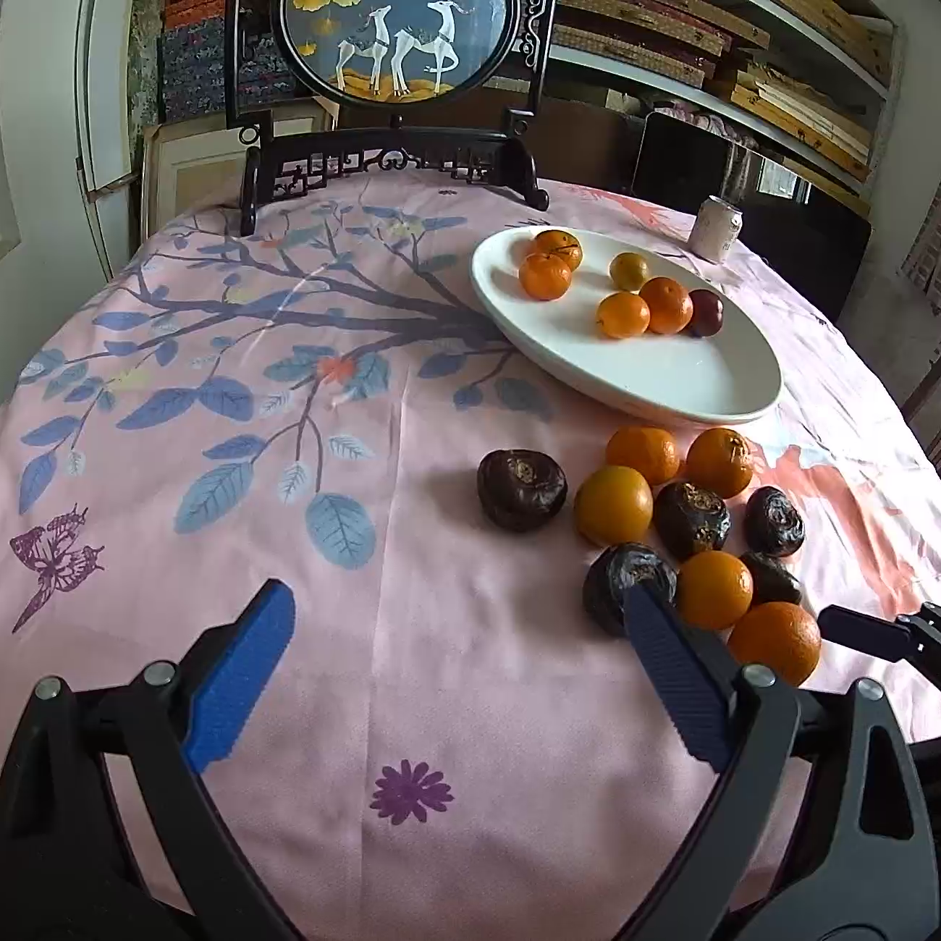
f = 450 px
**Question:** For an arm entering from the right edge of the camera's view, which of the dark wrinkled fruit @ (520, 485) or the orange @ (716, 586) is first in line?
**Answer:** the orange

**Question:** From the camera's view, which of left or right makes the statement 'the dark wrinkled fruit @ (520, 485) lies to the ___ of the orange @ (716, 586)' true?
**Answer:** left

